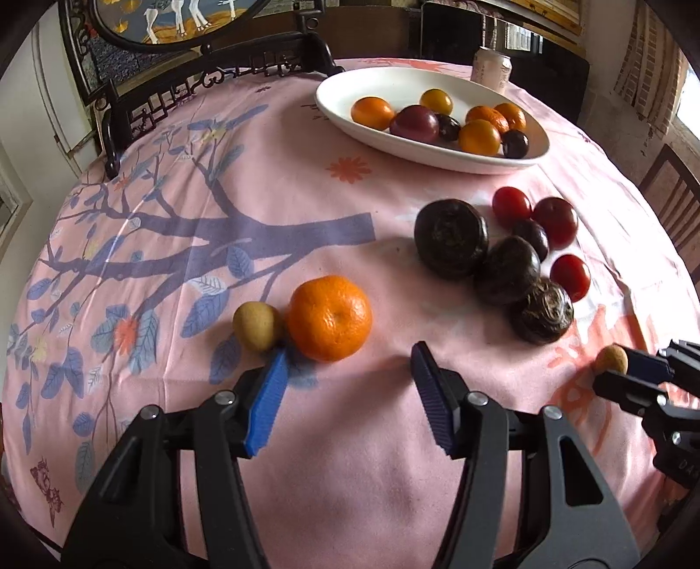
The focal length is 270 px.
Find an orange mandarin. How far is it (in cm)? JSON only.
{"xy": [330, 317], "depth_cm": 10.7}
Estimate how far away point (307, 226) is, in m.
0.168
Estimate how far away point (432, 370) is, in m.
0.092
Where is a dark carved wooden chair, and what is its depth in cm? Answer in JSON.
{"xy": [255, 54], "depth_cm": 29.8}
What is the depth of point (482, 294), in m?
0.131
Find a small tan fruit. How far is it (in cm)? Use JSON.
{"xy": [257, 326], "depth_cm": 11.5}
